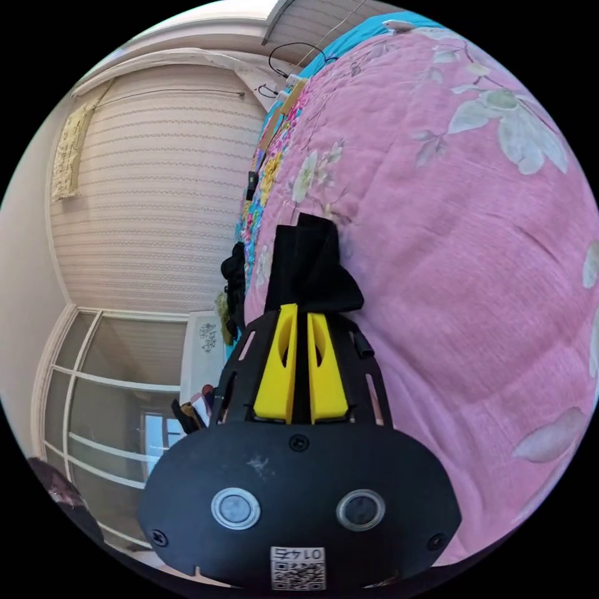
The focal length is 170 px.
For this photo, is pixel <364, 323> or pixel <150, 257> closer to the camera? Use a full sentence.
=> From the camera's viewpoint, the closer of pixel <364, 323> and pixel <150, 257> is pixel <364, 323>.
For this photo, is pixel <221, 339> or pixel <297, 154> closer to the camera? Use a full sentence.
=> From the camera's viewpoint, the closer of pixel <221, 339> and pixel <297, 154> is pixel <297, 154>.
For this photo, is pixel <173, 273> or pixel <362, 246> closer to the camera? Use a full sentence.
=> From the camera's viewpoint, the closer of pixel <173, 273> and pixel <362, 246> is pixel <362, 246>.
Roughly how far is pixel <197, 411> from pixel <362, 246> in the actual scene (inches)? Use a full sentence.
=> A straight line from pixel <197, 411> to pixel <362, 246> would be 34.1in long.
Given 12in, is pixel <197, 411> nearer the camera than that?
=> nope
